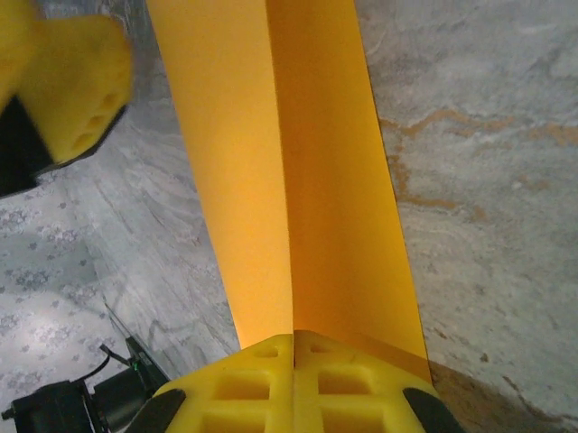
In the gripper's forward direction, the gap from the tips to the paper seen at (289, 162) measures 20 millimeters.
